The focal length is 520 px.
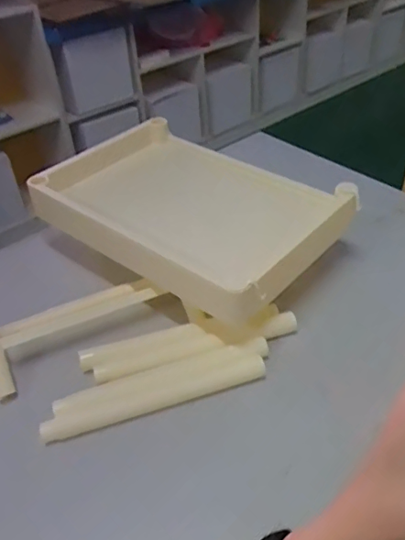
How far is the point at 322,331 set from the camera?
80.6 cm

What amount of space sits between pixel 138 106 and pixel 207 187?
1448 mm

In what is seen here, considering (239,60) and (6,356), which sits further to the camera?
(239,60)

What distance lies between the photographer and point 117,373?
73.0 centimetres

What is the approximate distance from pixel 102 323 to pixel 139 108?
70.59 inches

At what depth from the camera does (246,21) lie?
2579mm

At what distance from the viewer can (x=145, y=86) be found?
2.378 m

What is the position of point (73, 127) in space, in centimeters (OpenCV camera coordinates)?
(-54.9, -60.6, 225.9)

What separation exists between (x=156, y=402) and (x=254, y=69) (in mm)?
2362

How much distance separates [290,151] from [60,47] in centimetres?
123.8

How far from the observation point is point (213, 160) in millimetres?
1100

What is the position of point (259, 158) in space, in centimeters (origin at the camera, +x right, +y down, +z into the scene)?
(14.2, -27.7, 129.7)

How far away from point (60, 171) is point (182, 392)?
0.483 metres

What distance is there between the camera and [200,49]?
2.457 metres

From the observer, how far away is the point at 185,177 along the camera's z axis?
1092 mm

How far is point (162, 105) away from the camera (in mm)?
2357

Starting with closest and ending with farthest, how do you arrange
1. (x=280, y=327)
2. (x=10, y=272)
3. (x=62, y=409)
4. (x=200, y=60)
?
(x=62, y=409) < (x=280, y=327) < (x=10, y=272) < (x=200, y=60)

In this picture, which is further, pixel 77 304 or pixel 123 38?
pixel 123 38

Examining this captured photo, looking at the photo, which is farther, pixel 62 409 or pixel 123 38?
pixel 123 38

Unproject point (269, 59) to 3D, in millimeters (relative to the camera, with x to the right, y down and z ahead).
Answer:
(348, -1088, 2715)

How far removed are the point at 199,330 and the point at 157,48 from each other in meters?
1.873

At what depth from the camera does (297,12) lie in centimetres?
263.9

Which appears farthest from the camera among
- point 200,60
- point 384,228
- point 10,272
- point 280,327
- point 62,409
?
point 200,60
